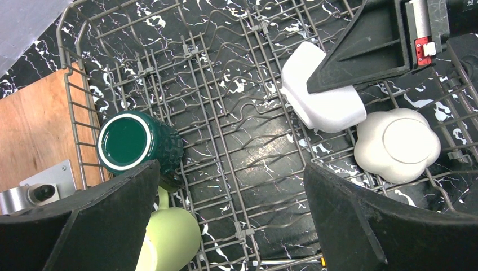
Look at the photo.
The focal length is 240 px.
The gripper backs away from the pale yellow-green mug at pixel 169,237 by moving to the right.
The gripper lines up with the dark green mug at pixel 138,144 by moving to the left.
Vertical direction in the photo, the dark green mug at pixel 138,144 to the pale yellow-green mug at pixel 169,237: down.
